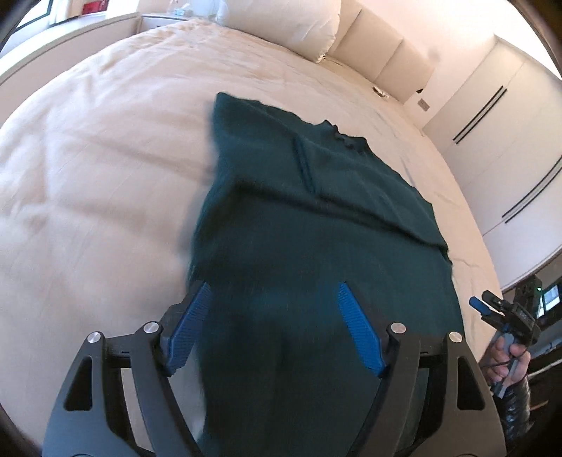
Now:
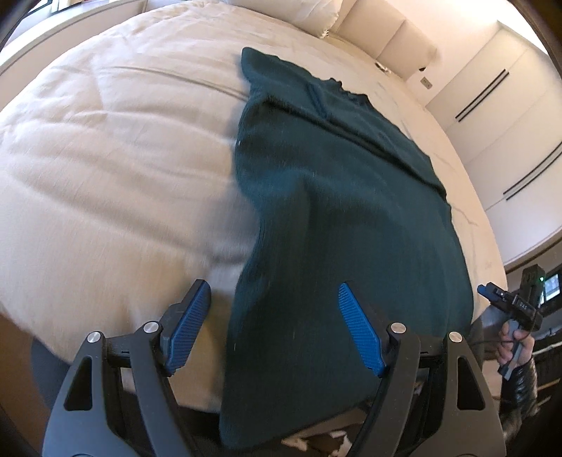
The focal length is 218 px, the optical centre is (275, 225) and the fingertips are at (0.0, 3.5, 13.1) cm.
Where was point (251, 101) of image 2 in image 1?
[213, 193]
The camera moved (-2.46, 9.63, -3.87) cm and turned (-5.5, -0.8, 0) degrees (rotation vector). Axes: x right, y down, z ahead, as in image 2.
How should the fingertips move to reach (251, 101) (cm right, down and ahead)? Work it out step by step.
Same point in image 1: (213, 193)
Lens distortion: too large to triangulate
Estimated depth: about 21.9 cm
Right of the camera: about -2.8 cm
Down from the camera: about -14.2 cm
Offset = (right, down, depth) - fingertips = (-2.8, -14.2, 21.9) - (0.0, 3.5, 13.1) = (-2.8, -17.7, 8.8) cm
Between the fingers? no
